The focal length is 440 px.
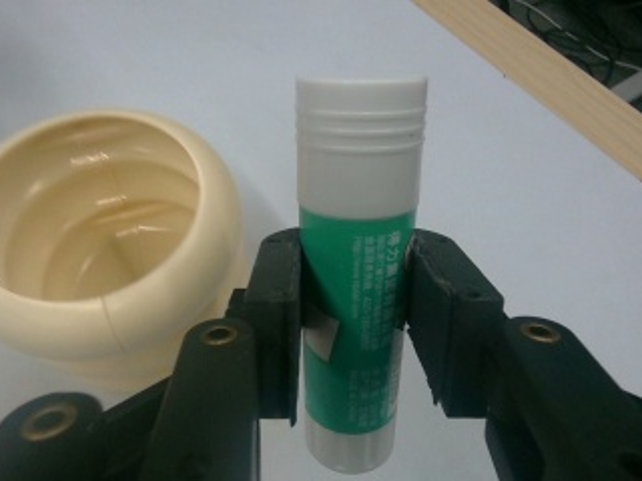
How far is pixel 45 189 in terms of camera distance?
180 mm

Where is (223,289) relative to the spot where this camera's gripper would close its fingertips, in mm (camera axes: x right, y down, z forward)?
(-45, 12, 54)

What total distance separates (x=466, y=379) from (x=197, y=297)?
10.2 cm

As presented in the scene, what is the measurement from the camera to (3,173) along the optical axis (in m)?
0.161

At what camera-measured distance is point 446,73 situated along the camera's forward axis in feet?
1.145

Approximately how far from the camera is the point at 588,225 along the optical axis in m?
0.291

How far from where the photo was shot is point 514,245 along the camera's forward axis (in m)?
0.278

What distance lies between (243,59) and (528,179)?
0.749ft

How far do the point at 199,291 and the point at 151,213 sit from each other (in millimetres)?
93

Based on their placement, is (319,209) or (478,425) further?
(478,425)

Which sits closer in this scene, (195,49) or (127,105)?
(127,105)

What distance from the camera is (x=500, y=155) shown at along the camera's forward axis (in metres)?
0.313

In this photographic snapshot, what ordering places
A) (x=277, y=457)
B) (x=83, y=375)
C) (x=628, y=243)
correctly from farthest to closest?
(x=628, y=243)
(x=277, y=457)
(x=83, y=375)

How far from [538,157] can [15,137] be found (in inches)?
12.34

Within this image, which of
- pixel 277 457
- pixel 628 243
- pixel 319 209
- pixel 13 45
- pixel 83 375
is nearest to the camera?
pixel 319 209

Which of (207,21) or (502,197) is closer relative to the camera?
(502,197)

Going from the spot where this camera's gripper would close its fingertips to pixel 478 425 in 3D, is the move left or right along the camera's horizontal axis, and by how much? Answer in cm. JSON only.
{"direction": "right", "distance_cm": 7.3}

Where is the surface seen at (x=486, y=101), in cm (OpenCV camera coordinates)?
(12.8, -10.8, 33.8)

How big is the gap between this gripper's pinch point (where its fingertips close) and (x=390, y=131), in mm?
48

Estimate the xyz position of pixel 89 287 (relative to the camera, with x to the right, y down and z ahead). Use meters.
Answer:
(-0.120, 0.025, 0.224)

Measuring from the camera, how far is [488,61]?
0.390 m

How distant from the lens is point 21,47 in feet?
1.046

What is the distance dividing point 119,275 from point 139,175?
0.063m

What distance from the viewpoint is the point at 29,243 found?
179mm

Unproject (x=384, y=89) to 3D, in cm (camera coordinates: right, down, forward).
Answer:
(1.0, -2.4, 7.0)

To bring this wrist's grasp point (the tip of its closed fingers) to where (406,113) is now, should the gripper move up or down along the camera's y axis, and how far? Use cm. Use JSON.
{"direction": "up", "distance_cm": 2.7}

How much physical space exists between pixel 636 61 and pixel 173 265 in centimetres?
176.1
